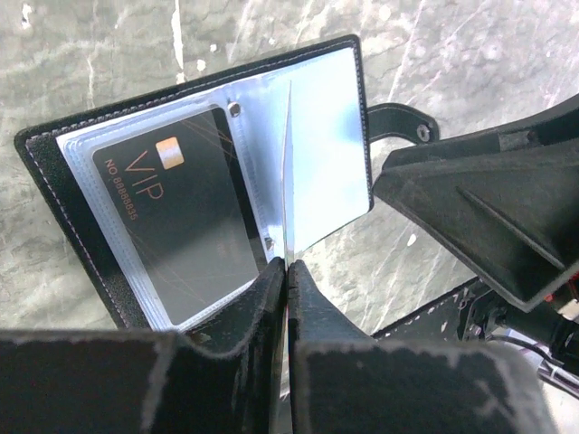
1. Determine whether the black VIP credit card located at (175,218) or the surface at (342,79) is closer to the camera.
It looks like the black VIP credit card located at (175,218) is nearer.
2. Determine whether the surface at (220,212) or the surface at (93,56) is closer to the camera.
It looks like the surface at (93,56) is nearer.
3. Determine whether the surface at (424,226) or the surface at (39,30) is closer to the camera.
It looks like the surface at (39,30) is nearer.
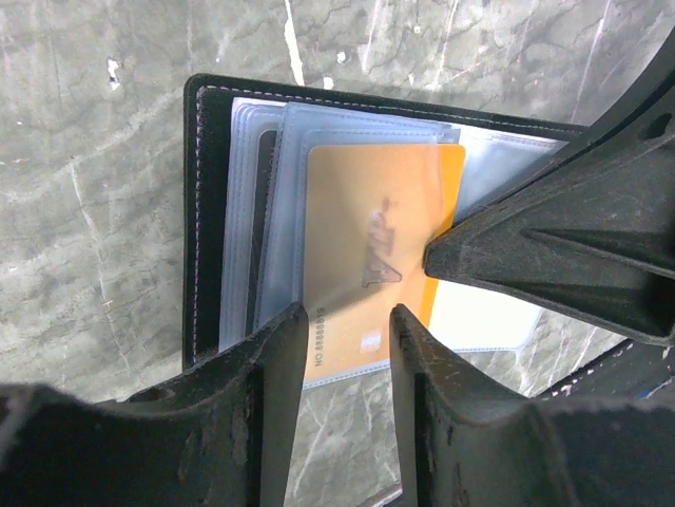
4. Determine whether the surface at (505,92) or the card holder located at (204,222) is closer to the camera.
It looks like the card holder located at (204,222) is nearer.
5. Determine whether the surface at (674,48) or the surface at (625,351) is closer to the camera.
It looks like the surface at (674,48) is nearer.
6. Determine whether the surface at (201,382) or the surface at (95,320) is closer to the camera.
It looks like the surface at (201,382) is nearer.
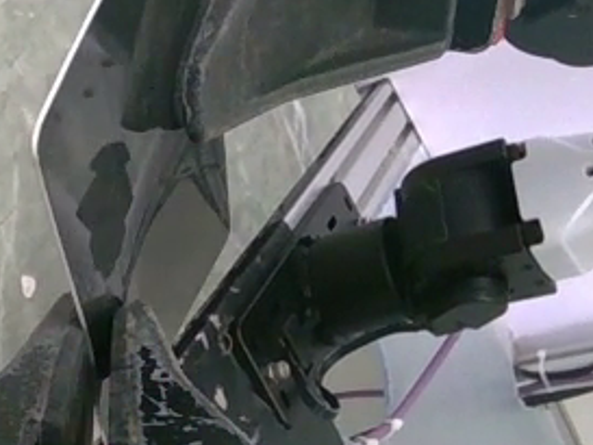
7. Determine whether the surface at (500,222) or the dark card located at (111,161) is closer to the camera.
It looks like the dark card located at (111,161) is nearer.
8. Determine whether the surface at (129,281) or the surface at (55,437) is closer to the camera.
It looks like the surface at (55,437) is nearer.
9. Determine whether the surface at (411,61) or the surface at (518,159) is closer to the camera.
It looks like the surface at (411,61) is nearer.
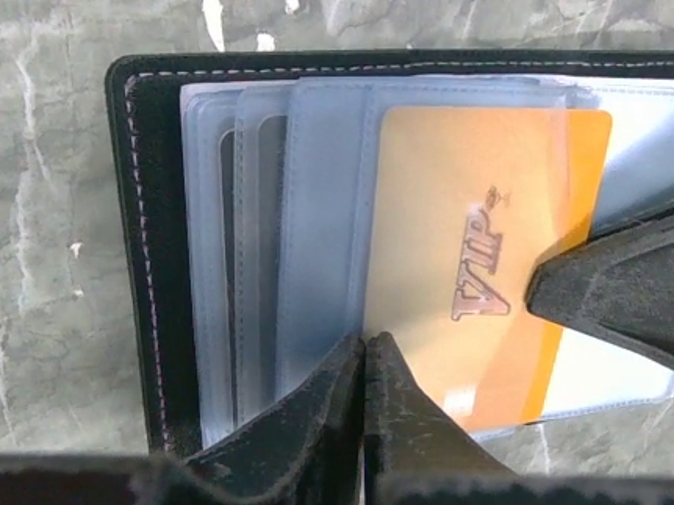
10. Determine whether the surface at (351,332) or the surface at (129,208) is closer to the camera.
It looks like the surface at (129,208) is nearer.
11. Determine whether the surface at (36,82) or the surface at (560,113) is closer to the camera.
It looks like the surface at (36,82) is nearer.
